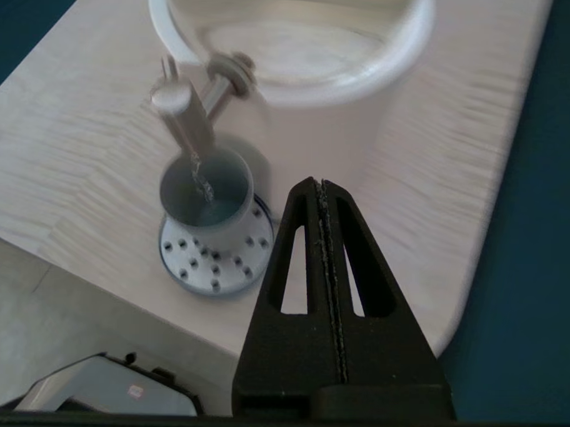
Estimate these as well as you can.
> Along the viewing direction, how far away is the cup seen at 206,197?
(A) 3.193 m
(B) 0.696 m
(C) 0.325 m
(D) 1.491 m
C
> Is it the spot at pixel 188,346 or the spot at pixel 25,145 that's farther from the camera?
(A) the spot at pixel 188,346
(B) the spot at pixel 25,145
A
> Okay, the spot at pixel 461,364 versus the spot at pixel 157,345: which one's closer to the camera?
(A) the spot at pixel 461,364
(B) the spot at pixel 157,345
A
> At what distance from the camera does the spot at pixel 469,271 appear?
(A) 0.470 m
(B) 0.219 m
A
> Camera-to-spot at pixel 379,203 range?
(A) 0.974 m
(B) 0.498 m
B
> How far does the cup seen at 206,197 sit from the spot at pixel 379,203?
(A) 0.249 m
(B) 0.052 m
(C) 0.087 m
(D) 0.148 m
A
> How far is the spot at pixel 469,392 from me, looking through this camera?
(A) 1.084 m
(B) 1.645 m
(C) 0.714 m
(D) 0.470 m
C
